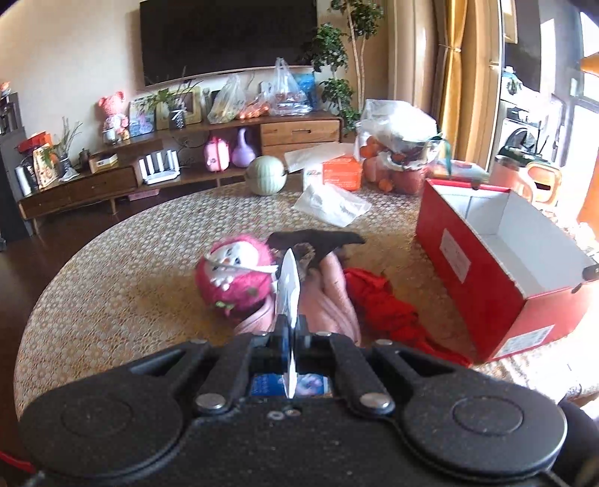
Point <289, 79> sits 1.5 meters from the camera.
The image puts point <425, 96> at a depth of 1.4 meters.
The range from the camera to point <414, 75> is 1.4 meters.
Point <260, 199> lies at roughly 0.6 meters from the camera.
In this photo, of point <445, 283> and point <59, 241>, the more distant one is point <59, 241>.
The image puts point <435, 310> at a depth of 0.3 meters.
